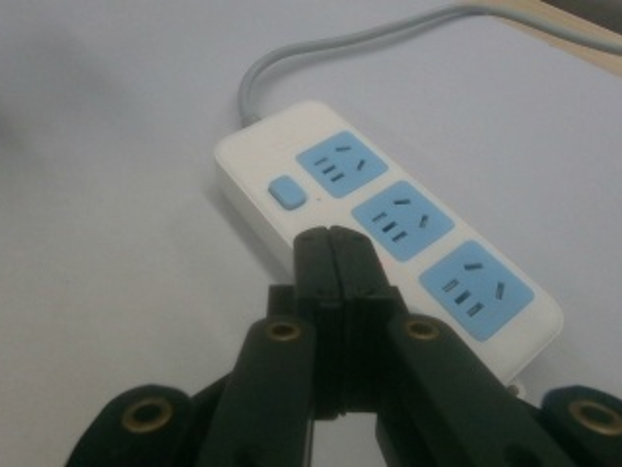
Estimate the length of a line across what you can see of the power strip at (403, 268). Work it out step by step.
Actual size ≈ 16.3 cm
Endpoints: (240, 130), (521, 367)
Size in the image = √((521 − 240)² + (367 − 130)²) = 368 px
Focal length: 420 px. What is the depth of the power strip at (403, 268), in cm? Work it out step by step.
Distance = focal length × actual size ÷ size in the image = 420 × 16.3 ÷ 368 = 18.6 cm
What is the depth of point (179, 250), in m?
0.212
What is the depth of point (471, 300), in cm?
16.4
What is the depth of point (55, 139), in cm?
25.6
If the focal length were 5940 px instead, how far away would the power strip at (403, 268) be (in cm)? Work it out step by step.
Distance = focal length × actual size ÷ size in the image = 5940 × 16.3 ÷ 368 = 263.1 cm
